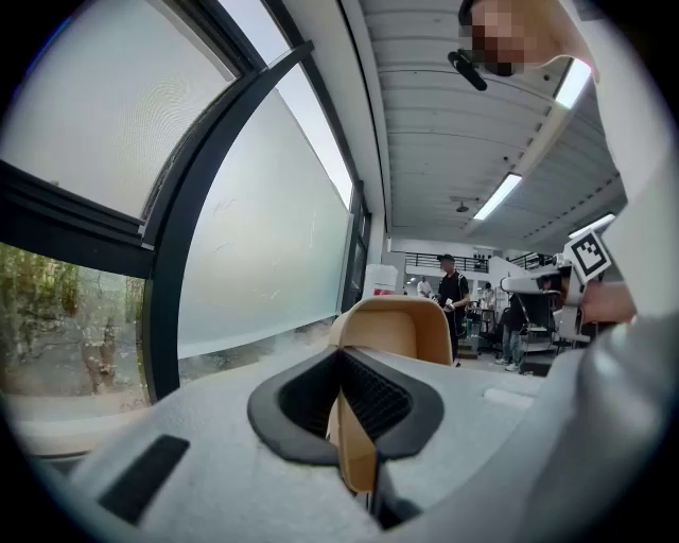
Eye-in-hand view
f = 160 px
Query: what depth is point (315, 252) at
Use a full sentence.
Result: The distance from the camera to point (315, 252) is 127.4 centimeters.
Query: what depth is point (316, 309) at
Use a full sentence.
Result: The distance from the camera to point (316, 309) is 138.9 centimeters.
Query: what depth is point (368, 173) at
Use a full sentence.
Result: The distance from the camera to point (368, 173) is 204.2 centimeters.
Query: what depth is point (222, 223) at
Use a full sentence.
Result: The distance from the camera to point (222, 223) is 51.6 centimeters.
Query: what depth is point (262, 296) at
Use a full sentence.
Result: The distance from the camera to point (262, 296) is 76.4 centimeters.
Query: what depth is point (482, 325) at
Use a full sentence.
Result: The distance from the camera to point (482, 325) is 318.3 centimeters.
